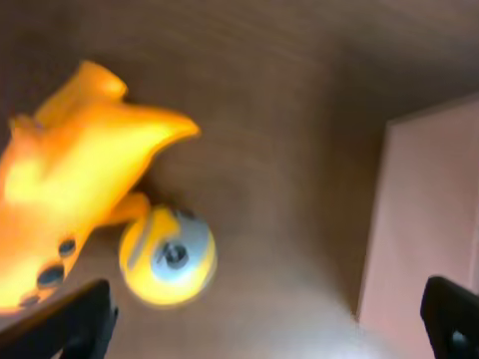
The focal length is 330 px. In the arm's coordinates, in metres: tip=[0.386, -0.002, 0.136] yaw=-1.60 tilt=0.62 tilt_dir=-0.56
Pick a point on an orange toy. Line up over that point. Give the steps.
Orange toy: pixel (83, 148)
Spot straight below the gripper: (209, 247)
Error right in the image ≈ -0.066 m
Error up in the image ≈ 0.053 m
Image right, in the arm's axes = (cos(yaw), sin(yaw)) = (cos(-1.60), sin(-1.60)) = (-0.029, -1.000)
Image up, in the arm's axes = (-sin(yaw), cos(yaw)) = (1.000, -0.029)
Move = error right × image right + error up × image up = -0.066 × (-0.029, -1.000) + 0.053 × (1.000, -0.029) = (0.055, 0.064) m
Goal = tip + move = (0.386, -0.002) + (0.055, 0.064) = (0.441, 0.062) m
Distance to move = √(0.055² + 0.064²) = 0.084 m
Lined up before moving (within 0.02 m)? 0.084 ≥ 0.02, so no
